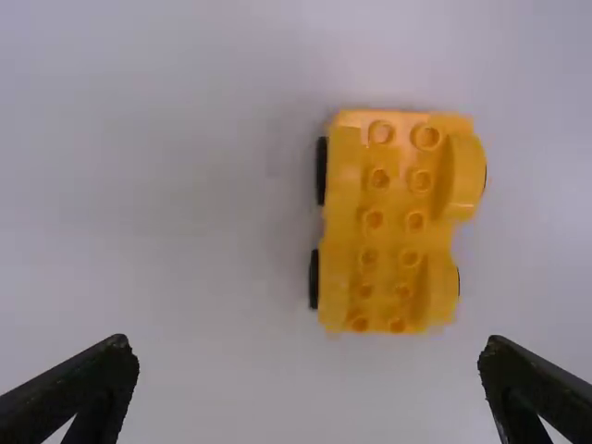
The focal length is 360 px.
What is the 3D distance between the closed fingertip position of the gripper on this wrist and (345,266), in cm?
4.8

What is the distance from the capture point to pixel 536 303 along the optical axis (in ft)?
0.575

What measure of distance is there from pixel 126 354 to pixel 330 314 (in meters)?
0.073

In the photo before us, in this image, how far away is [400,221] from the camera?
135 mm

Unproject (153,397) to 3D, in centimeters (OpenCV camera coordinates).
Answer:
(-8.1, 9.2, 19.2)

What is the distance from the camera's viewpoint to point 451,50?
0.440ft

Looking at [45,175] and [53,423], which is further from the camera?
[45,175]

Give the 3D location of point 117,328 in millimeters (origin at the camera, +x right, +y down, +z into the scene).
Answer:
(-92, 51, 176)

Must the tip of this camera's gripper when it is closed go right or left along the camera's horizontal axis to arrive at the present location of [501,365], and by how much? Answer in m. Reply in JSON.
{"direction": "right", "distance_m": 0.047}

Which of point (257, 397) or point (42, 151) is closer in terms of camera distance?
point (42, 151)

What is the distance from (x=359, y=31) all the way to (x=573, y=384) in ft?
0.404

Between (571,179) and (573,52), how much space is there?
0.167ft

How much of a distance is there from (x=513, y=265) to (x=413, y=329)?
60 millimetres

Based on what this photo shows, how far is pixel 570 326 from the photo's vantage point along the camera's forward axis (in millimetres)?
180

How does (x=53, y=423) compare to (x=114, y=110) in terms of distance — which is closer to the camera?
(x=53, y=423)

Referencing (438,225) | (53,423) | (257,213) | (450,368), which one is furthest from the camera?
(450,368)

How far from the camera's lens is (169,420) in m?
0.198

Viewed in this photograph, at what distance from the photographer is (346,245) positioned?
13.9cm

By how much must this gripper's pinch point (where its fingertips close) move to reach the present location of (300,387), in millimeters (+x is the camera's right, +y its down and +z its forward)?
(-3, 51, 96)

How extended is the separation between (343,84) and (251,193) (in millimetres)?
57

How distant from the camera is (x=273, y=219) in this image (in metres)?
0.157

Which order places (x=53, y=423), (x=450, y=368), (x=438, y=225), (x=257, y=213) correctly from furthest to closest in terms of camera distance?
(x=450, y=368)
(x=257, y=213)
(x=438, y=225)
(x=53, y=423)

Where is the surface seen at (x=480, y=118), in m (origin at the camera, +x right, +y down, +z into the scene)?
(0.070, -0.043, 0.143)

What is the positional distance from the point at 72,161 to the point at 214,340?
0.337ft

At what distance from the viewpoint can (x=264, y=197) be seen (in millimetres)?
153

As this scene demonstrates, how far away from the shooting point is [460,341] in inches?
7.18

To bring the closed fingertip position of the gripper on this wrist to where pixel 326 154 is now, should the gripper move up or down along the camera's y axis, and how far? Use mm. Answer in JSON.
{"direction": "up", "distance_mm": 59}
